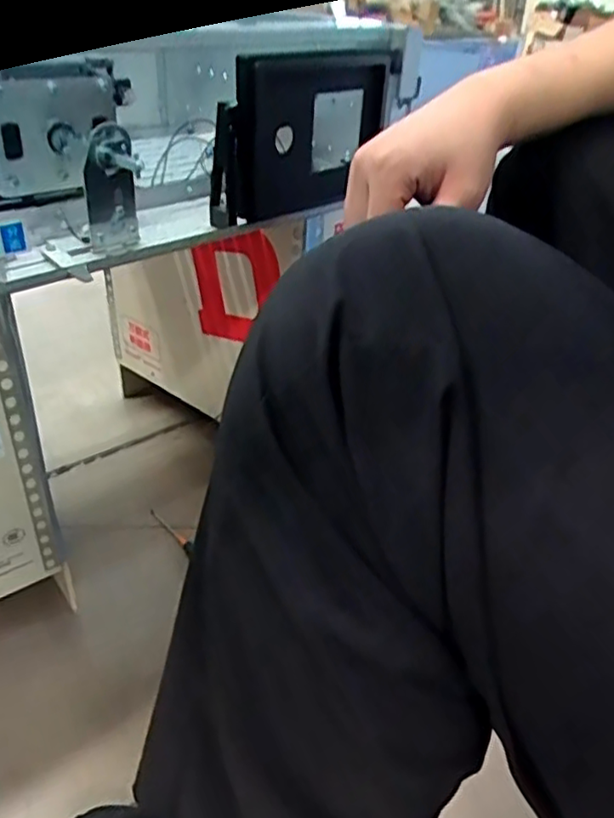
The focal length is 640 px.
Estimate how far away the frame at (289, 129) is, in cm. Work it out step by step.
Edge pixels: (215, 126), (382, 126)
Actual size ~ 15.6 cm
Size in the image = 382 - 215 = 167 px
Distance = focal length * actual size / size in the image = 640 * 15.6 / 167 = 59.8 cm
